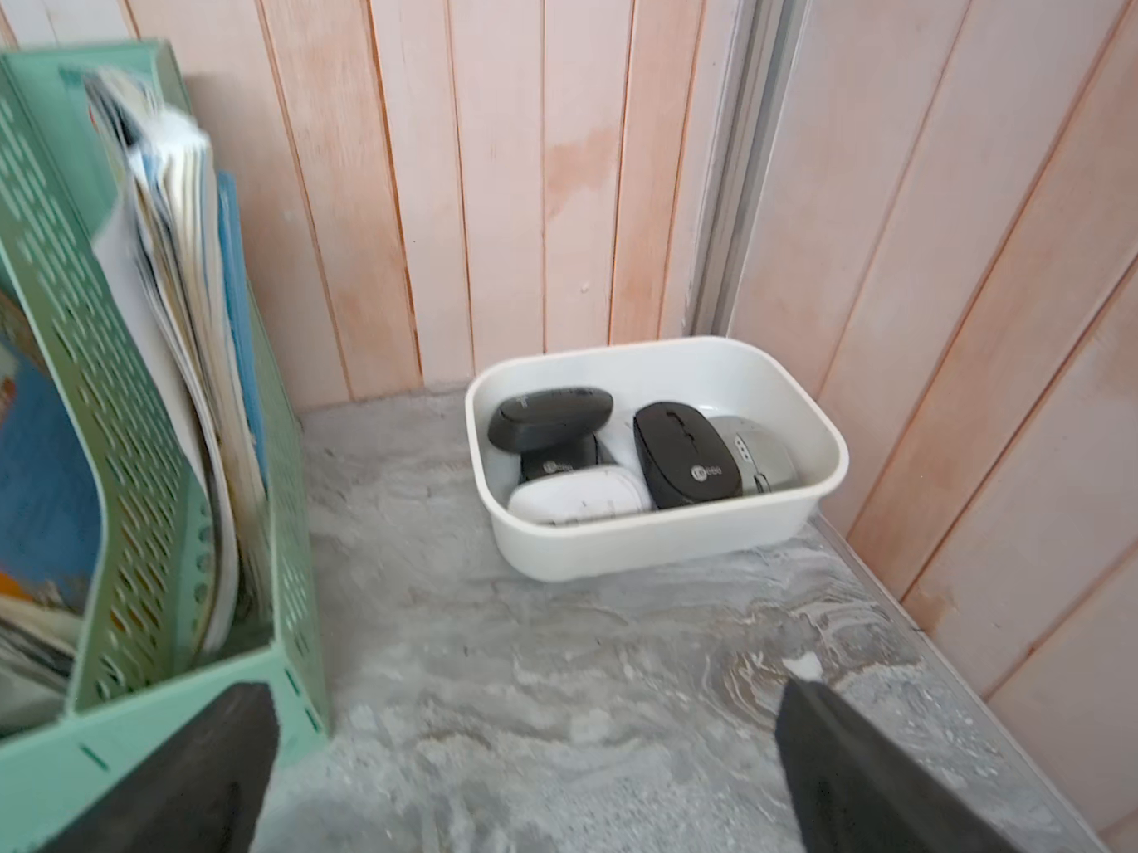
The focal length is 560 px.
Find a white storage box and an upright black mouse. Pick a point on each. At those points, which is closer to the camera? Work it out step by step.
White storage box: at (627, 548), depth ≈ 34.2 cm
Upright black mouse: at (676, 455), depth ≈ 37.8 cm
Comparison: 34.2 < 37.8
Closer to the camera: white storage box
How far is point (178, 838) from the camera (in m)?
0.071
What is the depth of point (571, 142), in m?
0.451
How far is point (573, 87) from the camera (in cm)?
42.9
